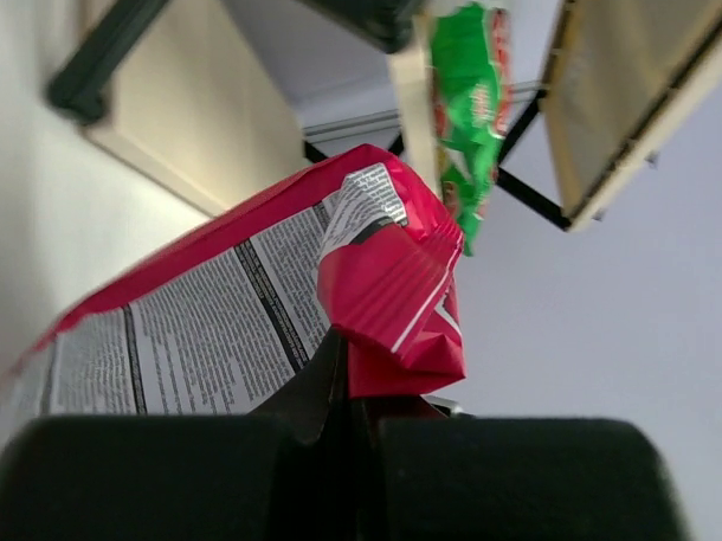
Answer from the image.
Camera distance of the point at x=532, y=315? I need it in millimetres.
about 833 mm

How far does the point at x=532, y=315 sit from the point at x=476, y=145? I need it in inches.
about 21.2 in

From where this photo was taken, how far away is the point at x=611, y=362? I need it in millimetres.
about 792 mm

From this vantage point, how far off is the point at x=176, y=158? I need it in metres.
about 0.378 m

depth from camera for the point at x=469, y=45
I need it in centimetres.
about 30.2 cm

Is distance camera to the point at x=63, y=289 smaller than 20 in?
yes

